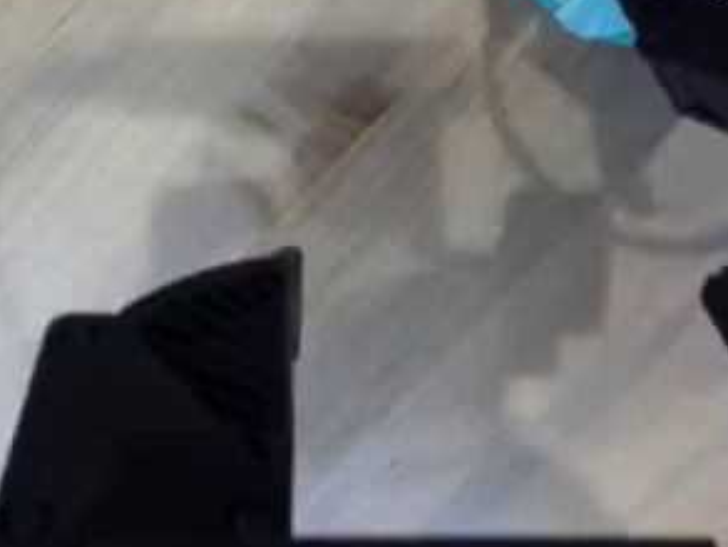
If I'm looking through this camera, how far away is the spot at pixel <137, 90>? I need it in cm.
Roughly 36.5cm
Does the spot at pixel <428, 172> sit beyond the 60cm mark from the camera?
No
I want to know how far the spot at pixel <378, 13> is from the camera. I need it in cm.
Roughly 37.3cm
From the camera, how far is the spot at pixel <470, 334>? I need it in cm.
Roughly 39.2cm
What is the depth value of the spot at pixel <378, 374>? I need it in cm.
Roughly 38.9cm
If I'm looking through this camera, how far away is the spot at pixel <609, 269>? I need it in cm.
Roughly 39.5cm
